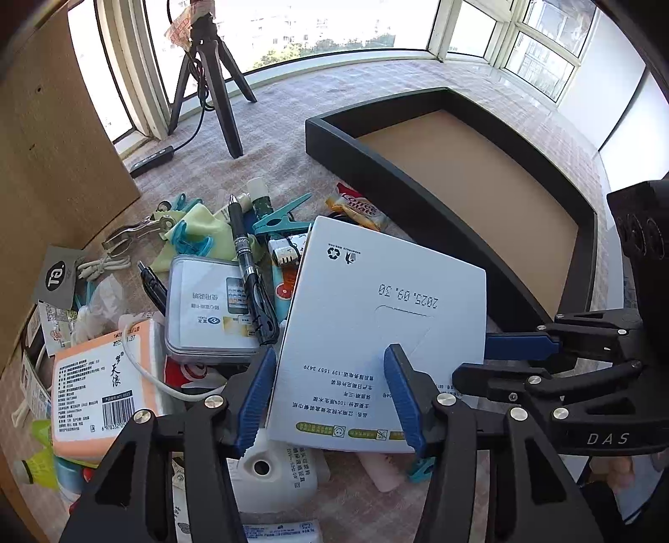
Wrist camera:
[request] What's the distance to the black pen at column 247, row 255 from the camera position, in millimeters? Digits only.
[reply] 171
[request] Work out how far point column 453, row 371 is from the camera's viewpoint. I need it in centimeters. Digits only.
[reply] 12.9
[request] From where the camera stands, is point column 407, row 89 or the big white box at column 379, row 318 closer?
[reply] big white box at column 379, row 318
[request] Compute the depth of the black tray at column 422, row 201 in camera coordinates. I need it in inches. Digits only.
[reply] 7.6
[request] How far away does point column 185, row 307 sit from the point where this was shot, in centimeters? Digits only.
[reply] 13.7
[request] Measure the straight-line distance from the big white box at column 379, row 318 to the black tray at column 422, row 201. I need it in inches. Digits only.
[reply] 4.6
